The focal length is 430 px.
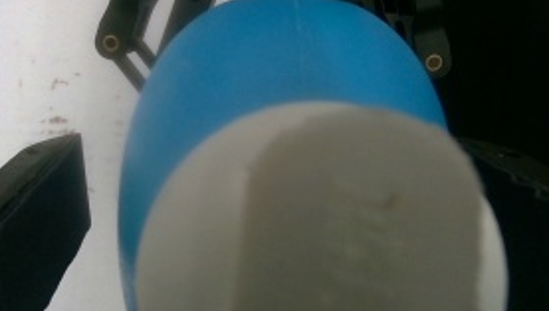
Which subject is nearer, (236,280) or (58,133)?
(236,280)

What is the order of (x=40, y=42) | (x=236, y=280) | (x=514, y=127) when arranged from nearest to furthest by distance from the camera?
(x=236, y=280) → (x=40, y=42) → (x=514, y=127)

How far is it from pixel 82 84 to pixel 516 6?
17.44 inches

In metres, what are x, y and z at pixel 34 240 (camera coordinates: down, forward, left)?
(0.018, 0.085, 0.050)

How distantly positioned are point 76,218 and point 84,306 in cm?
30.0

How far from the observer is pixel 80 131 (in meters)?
0.360

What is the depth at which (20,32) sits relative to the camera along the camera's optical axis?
1.153 ft

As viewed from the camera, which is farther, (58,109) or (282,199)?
(58,109)

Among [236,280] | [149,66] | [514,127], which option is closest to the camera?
[236,280]

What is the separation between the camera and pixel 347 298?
0.054 meters

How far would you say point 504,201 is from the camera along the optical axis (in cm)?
9.6

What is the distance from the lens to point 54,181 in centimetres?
9.4

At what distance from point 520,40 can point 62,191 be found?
1.566ft

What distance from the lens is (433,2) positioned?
10.5 centimetres

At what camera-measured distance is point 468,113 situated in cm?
47.0

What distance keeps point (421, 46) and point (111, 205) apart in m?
0.318

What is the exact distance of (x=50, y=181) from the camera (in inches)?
3.64

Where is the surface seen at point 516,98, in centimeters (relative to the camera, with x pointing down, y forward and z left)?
(-5.7, 44.9, -23.4)

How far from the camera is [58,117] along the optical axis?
1.172ft

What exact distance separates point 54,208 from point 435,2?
102 millimetres

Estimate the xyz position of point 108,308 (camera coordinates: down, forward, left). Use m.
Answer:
(0.133, 0.366, 0.145)

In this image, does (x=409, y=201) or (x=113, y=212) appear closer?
(x=409, y=201)
